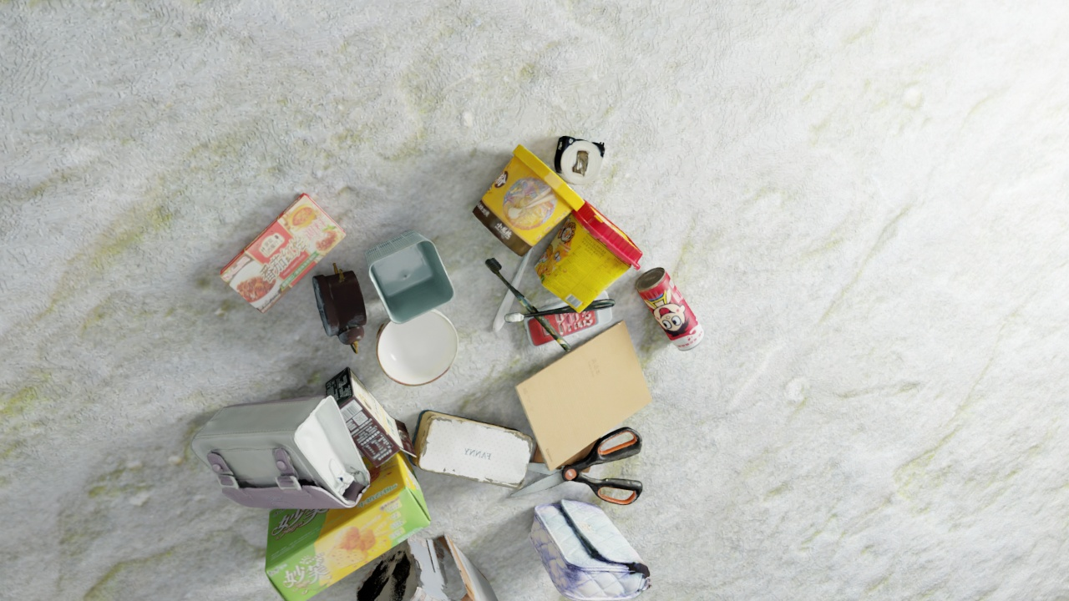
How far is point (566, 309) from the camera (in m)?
1.109
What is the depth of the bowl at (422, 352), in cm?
106.2
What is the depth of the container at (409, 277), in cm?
101.1
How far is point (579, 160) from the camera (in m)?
1.069
